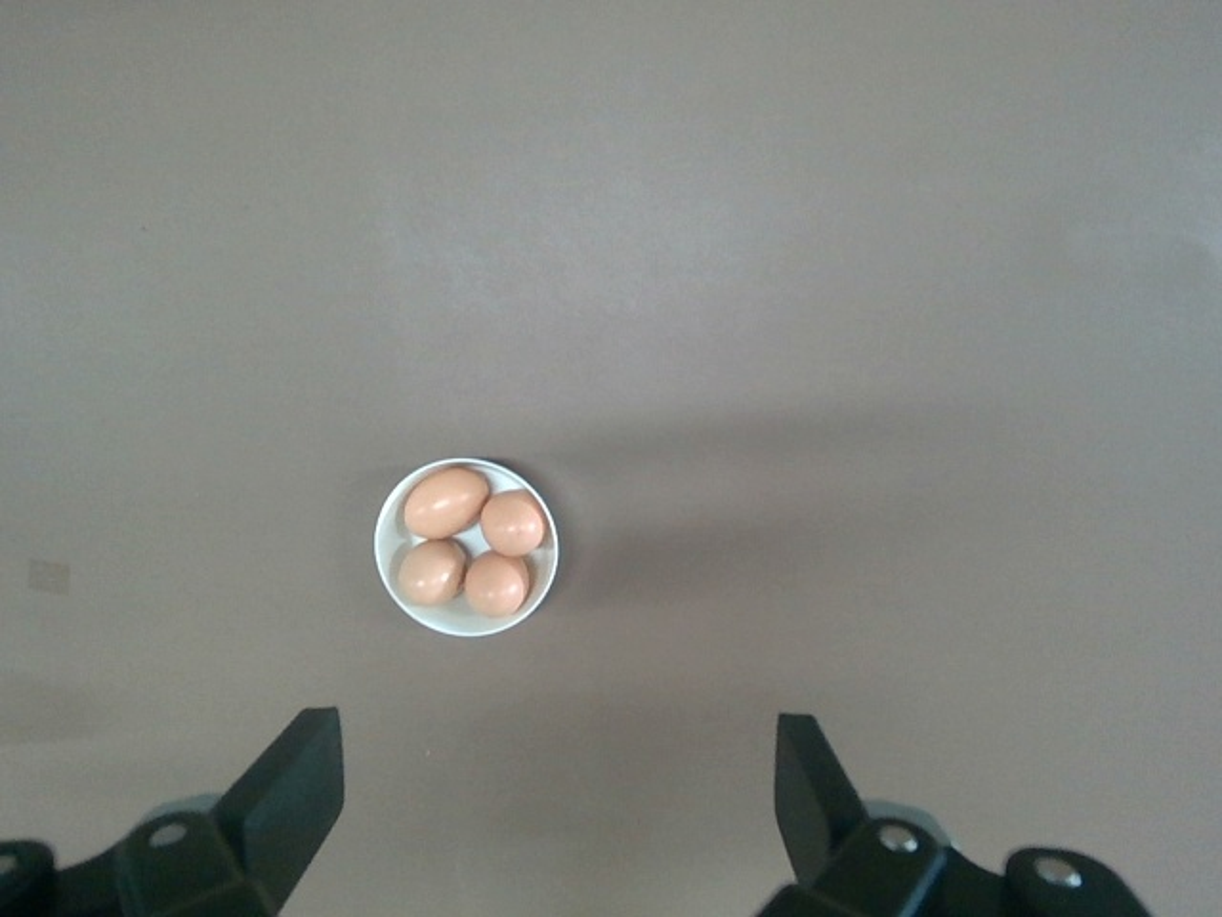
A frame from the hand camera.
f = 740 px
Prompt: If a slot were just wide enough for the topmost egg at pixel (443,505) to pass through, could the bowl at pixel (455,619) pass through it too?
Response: no

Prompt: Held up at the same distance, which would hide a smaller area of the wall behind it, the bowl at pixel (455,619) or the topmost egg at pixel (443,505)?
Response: the topmost egg

